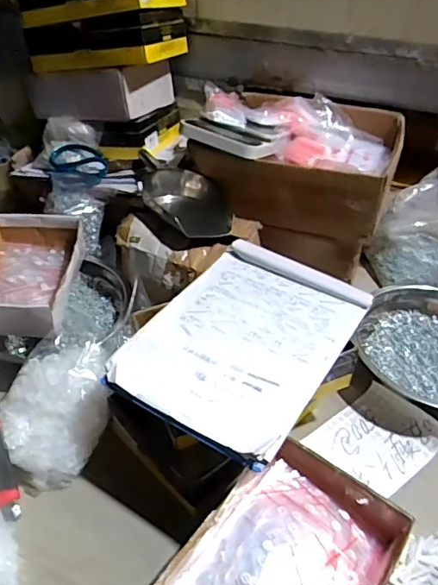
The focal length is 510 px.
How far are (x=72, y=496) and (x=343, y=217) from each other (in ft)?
1.863

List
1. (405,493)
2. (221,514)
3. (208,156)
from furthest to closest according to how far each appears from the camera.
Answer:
1. (208,156)
2. (405,493)
3. (221,514)

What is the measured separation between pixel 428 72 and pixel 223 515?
785 millimetres

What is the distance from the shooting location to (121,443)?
0.641m

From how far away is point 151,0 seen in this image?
33.27 inches

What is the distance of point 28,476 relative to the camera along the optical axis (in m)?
0.621

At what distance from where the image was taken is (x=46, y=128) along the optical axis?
0.972 m

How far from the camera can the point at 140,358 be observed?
59.3cm

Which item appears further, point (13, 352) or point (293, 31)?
point (293, 31)

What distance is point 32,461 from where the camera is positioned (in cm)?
62.2

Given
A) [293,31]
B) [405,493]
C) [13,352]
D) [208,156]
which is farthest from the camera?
[293,31]

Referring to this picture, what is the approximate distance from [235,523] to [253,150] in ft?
1.783

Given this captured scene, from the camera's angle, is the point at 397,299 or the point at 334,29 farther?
the point at 334,29

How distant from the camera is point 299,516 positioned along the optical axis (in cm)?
56.9

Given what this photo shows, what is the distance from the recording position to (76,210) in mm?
892

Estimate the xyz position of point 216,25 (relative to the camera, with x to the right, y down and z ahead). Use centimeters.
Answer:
(-0.6, -49.8, 97.3)

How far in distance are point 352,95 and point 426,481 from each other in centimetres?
68.3

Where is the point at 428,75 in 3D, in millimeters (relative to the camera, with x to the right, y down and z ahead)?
(355, -368, 899)

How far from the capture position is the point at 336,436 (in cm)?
70.9

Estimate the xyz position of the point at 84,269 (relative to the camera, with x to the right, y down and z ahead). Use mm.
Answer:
(-233, -38, 874)

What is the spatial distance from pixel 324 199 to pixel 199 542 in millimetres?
534

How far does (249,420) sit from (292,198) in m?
0.428

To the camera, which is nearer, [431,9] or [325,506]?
[325,506]
